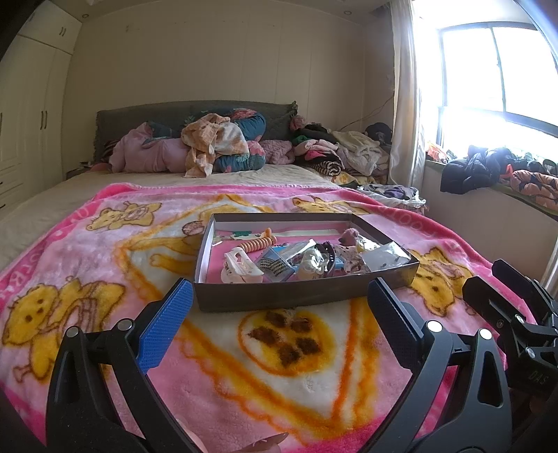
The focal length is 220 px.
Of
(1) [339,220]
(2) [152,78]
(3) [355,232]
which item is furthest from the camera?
(2) [152,78]

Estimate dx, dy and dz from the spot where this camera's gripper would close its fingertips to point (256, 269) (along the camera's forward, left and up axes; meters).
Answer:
(0.124, 0.027, -0.022)

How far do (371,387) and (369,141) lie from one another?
206.4 centimetres

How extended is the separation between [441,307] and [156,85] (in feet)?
8.619

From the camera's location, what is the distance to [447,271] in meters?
0.302

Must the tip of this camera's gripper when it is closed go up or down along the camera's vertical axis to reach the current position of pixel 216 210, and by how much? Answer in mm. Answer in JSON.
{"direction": "up", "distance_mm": 63}

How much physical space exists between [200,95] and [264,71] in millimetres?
732

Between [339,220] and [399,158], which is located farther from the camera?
[399,158]

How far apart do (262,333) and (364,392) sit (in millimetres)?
114

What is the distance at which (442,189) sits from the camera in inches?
54.30

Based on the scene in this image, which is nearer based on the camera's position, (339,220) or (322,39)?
(339,220)

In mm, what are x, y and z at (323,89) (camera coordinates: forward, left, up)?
(2125, -518, 1537)

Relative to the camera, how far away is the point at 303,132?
182.4 centimetres

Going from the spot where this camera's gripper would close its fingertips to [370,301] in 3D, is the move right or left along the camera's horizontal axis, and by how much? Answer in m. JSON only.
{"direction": "right", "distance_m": 0.050}

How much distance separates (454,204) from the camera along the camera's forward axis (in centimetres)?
125.4

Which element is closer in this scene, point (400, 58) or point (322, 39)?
point (400, 58)

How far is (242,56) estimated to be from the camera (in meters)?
1.798

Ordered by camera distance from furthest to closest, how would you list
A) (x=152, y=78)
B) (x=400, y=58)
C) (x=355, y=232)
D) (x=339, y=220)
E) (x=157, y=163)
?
(x=152, y=78) → (x=400, y=58) → (x=157, y=163) → (x=339, y=220) → (x=355, y=232)

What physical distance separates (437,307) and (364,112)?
2585mm

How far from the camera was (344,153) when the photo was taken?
1.718 m

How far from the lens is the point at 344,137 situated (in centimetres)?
187.8

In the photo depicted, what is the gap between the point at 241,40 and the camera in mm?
1709

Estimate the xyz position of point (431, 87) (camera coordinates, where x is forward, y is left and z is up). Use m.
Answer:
(1.520, -1.641, 1.441)

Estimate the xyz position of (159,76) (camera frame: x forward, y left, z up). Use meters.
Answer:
(1.641, 1.275, 1.550)

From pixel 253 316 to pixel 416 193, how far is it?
1.608m

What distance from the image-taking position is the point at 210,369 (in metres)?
0.145

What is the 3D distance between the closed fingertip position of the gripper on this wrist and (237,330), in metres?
0.102
